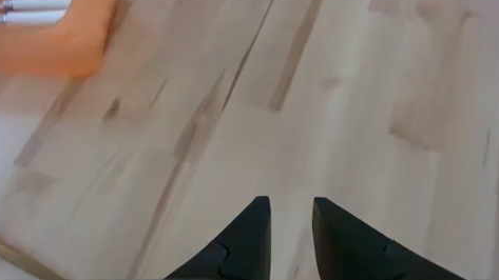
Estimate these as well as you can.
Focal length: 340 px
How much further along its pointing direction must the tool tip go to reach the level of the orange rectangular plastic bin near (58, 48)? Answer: around 17.0 cm
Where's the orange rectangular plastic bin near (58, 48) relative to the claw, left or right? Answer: left
